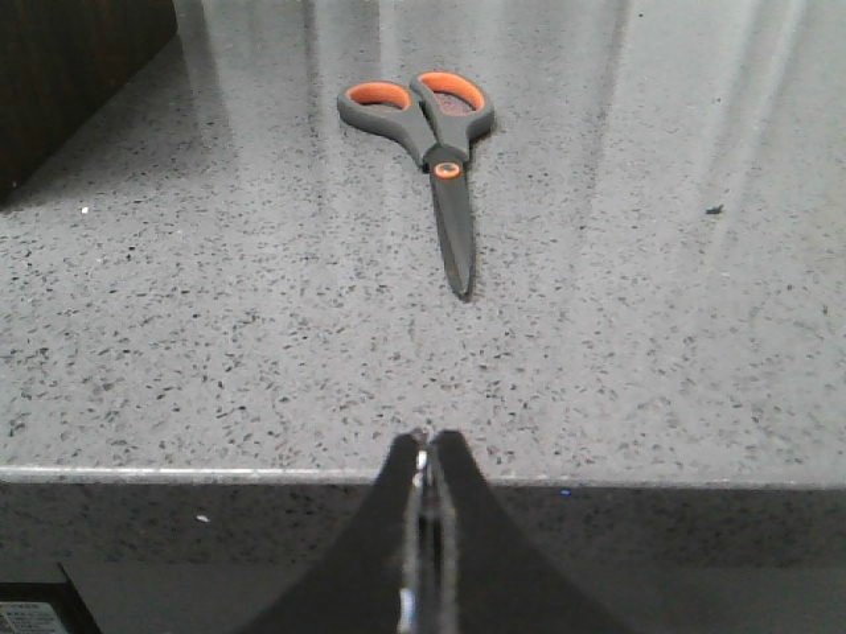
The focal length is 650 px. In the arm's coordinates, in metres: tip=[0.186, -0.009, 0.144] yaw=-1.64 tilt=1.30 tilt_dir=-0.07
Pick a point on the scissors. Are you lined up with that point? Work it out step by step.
Scissors: pixel (436, 135)
Going straight down, the gripper lands at: (433, 596)
Error right in the image ≈ 0.007 m
Error up in the image ≈ 0.225 m
Image right, in the arm's axes = (cos(yaw), sin(yaw)) = (cos(-1.64), sin(-1.64)) = (-0.069, -0.998)
Image up, in the arm's axes = (-sin(yaw), cos(yaw)) = (0.998, -0.069)
Move = error right × image right + error up × image up = 0.007 × (-0.069, -0.998) + 0.225 × (0.998, -0.069) = (0.224, -0.023) m
Goal = tip + move = (0.186, -0.009) + (0.224, -0.023) = (0.410, -0.032) m
Length of the move = √(0.224² + (-0.023)²) = 0.225 m
Lined up (within 0.02 m)? 0.225 ≥ 0.02, so no
